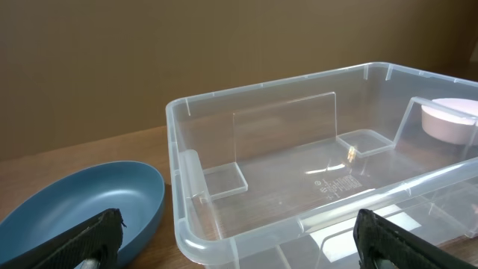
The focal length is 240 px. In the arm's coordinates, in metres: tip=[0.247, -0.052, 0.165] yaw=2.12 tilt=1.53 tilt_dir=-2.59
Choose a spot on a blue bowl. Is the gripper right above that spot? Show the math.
Blue bowl: at (122, 185)
Going straight down, the gripper lands: below the picture
Error right in the picture: about -0.206 m
Error up in the picture: about 0.235 m
Picture right, in the arm's axes = (cos(yaw), sin(yaw)) = (cos(2.12), sin(2.12)) = (-0.522, 0.853)
Picture up, in the arm's axes = (-sin(yaw), cos(yaw)) = (-0.853, -0.522)
Move = error right * picture right + error up * picture up = -0.206 * (-0.522, 0.853) + 0.235 * (-0.853, -0.522) = (-0.093, -0.298) m
New position = tip + move = (0.247, -0.052) + (-0.093, -0.298) = (0.154, -0.350) m
Distance to move = sqrt((-0.093)^2 + (-0.298)^2) = 0.312 m
Lined up (within 0.02 m)? 0.312 >= 0.02, so no
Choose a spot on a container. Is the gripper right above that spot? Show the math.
Container: at (299, 149)
Going straight down, the gripper lands: below the picture
Error right in the picture: about 0.095 m
Error up in the picture: about 0.316 m
Picture right, in the arm's axes = (cos(yaw), sin(yaw)) = (cos(2.12), sin(2.12)) = (-0.522, 0.853)
Picture up, in the arm's axes = (-sin(yaw), cos(yaw)) = (-0.853, -0.522)
Move = error right * picture right + error up * picture up = 0.095 * (-0.522, 0.853) + 0.316 * (-0.853, -0.522) = (-0.319, -0.084) m
New position = tip + move = (0.247, -0.052) + (-0.319, -0.084) = (-0.072, -0.136) m
Distance to move = sqrt((-0.319)^2 + (-0.084)^2) = 0.330 m
Lined up (within 0.02 m)? 0.330 >= 0.02, so no
